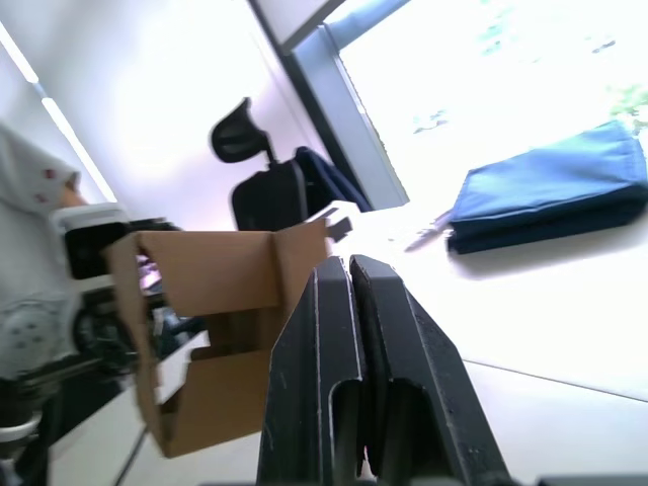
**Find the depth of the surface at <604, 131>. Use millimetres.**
533

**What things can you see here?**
I can see an open cardboard box, a folded blue cloth, a black office chair, a window, some blurry equipment and a dark two-fingered gripper.

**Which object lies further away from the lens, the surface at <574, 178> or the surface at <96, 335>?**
surface at <574, 178>

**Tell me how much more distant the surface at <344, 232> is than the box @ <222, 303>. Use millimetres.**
668

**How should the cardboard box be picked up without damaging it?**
Grip one of its walls gently so the cardboard doesn't crush or bend.

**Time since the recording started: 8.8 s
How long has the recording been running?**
8.8 seconds

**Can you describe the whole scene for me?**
A dark gripper points over a white tabletop in a bright, tilted view of a room. Folded blue fabric lies on the right near a bright window, and an open cardboard box sits on the left. Behind them are a black office chair and some blurry equipment.

